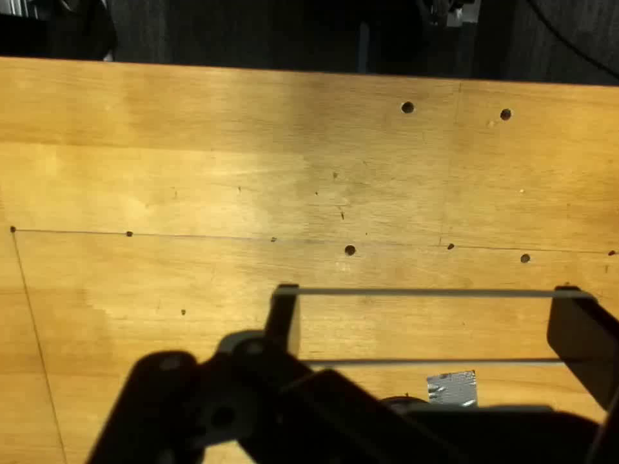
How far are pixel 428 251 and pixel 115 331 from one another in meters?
0.304

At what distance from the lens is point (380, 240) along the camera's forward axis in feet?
1.357

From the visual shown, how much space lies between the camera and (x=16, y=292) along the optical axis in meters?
0.450

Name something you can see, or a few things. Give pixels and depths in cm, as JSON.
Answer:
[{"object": "elastic", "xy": [373, 291], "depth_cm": 42.8}]

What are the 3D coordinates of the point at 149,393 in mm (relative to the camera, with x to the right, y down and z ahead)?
(-33, 33, 99)

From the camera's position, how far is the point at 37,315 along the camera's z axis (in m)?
0.458

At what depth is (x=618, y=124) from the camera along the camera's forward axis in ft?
1.202

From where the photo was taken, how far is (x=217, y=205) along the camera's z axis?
1.345 ft

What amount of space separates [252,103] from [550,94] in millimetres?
235

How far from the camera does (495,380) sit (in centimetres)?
46.8

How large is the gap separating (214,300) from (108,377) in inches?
5.56

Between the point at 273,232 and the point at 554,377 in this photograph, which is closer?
the point at 273,232

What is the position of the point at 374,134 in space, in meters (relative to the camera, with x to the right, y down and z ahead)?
(0.053, -0.079, 0.380)

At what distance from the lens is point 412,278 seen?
42.6 centimetres

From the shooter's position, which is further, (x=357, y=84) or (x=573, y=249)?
(x=573, y=249)

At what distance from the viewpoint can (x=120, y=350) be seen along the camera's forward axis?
0.469m

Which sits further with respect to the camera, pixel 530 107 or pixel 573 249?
pixel 573 249

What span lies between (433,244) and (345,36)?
87.5cm
